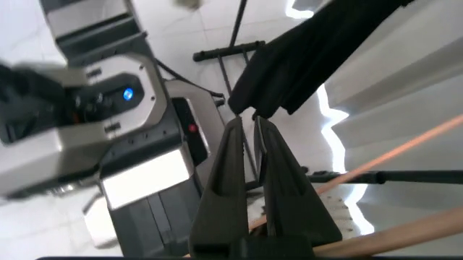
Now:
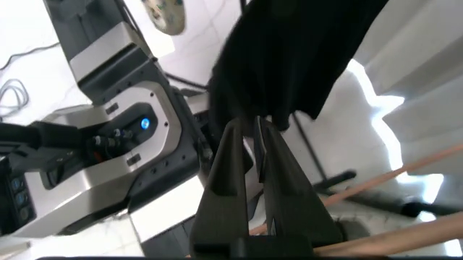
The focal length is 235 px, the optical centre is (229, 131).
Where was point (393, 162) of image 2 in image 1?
[335, 164]
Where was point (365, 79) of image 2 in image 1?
[323, 92]
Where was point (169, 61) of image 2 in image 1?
hidden
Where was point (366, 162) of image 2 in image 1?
[314, 163]
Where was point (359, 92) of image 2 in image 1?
[316, 101]
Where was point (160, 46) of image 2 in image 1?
hidden
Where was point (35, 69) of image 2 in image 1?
out of view
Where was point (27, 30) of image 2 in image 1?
out of view
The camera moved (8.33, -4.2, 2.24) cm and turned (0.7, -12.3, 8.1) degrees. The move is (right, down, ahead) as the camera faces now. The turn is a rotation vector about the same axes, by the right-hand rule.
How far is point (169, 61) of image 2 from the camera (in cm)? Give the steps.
Match in image 1: hidden, so can't triangulate
Estimated depth ~ 129.8 cm
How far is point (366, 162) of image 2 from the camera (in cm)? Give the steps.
Match in image 1: (314, 163)
Lens distortion: small
With the camera's turn undone = (314, 163) rotated by (-0.7, 12.3, -8.1) degrees = (381, 152)
Parallax in x = 381 - 366 = 15 px
Pixels from centre = 381 - 229 = 152 px
Depth = (focal length * move right - pixels from centre * move ahead) / parallax = (235 * 8.33 - 152 * 2.24) / 15 = (1957.55 - 340.48) / 15 = 1617.07 / 15 = 107.8 cm
